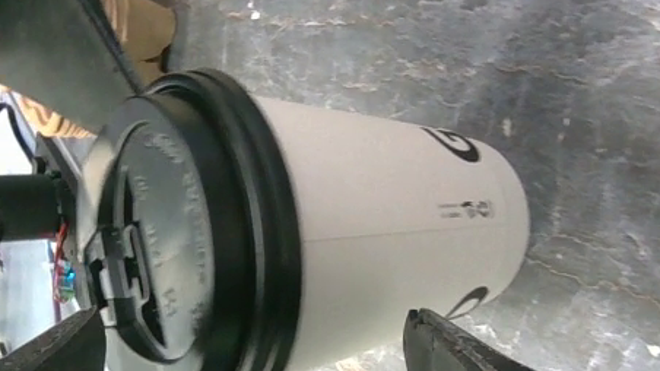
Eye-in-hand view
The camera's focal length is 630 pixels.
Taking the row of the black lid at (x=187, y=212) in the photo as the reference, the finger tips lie below it.
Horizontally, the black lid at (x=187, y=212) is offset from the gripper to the left.
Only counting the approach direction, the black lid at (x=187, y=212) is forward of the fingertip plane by 1 cm.
